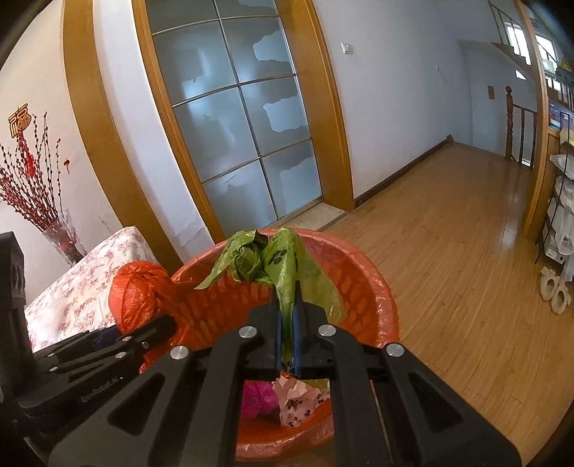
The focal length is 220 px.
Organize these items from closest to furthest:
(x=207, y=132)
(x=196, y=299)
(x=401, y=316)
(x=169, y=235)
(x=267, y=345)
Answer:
(x=267, y=345) < (x=196, y=299) < (x=401, y=316) < (x=169, y=235) < (x=207, y=132)

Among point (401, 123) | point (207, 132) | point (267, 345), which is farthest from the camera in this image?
point (401, 123)

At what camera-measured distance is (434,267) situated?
101.4 cm

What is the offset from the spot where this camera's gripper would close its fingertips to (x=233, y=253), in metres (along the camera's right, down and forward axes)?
(-0.033, -0.025, 0.003)

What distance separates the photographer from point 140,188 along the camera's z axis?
0.777 meters

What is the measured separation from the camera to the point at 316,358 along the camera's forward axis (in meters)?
0.066

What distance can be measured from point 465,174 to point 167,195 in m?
2.660

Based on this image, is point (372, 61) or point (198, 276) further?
point (372, 61)

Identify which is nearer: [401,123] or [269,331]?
[269,331]

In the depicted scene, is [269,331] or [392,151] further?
[392,151]

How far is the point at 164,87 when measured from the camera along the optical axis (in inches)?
25.89

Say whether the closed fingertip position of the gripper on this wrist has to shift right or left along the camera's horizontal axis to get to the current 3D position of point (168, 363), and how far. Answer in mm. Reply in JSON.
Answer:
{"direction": "left", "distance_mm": 40}

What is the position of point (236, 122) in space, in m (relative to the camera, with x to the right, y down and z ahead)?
(-0.297, -0.684, 1.199)

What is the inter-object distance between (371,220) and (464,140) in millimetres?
3686

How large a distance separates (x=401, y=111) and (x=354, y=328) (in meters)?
2.093

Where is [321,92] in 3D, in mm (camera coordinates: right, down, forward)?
(227, -913, 1186)

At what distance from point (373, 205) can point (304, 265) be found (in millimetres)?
1686

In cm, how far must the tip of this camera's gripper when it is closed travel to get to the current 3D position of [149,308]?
10.4

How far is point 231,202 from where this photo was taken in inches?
55.01

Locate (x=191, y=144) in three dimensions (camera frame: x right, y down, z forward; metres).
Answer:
(-0.542, -0.517, 1.106)

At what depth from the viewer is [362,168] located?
1.558 m

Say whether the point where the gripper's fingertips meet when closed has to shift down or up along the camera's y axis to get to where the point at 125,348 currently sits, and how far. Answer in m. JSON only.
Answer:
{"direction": "down", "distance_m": 0.029}

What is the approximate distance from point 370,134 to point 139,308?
1747 millimetres

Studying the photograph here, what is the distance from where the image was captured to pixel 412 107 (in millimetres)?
1683

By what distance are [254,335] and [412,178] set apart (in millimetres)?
2267

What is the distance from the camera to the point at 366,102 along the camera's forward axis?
133.2 centimetres

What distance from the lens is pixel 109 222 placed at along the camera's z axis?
29.28 inches
